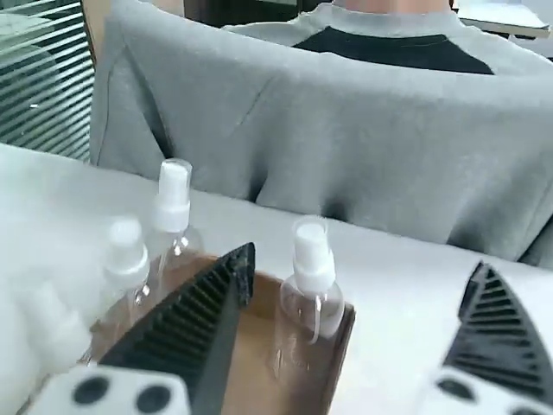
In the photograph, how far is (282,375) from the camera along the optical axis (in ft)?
0.912

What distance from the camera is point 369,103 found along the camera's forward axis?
1.010 feet

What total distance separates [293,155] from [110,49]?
0.646 ft

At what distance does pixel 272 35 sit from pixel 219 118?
0.418 ft

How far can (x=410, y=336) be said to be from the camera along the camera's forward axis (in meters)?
0.325

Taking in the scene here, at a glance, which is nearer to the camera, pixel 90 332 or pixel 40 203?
pixel 90 332

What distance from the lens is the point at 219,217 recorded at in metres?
0.420

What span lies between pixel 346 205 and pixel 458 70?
6.62 inches

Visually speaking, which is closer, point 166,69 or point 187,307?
point 187,307

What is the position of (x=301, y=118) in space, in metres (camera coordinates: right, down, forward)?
(0.016, -0.076, 0.332)

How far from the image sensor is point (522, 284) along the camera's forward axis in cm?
38.0

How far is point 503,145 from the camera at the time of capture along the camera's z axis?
31.3 centimetres

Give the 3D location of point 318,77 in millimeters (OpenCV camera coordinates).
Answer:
(28, -102, 306)

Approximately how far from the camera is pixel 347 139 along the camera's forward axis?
0.339 m

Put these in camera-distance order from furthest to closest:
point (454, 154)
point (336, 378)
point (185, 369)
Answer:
point (454, 154)
point (336, 378)
point (185, 369)

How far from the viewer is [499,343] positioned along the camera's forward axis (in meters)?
0.084

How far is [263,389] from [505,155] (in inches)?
10.35

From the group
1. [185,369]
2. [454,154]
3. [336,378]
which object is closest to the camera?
[185,369]

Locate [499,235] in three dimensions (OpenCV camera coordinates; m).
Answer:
(0.213, 0.027, 0.385)

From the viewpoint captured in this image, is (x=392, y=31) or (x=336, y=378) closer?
(x=336, y=378)

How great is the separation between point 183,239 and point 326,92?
0.526ft

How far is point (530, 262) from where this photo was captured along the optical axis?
0.398 m

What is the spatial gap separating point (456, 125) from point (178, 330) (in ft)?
0.928
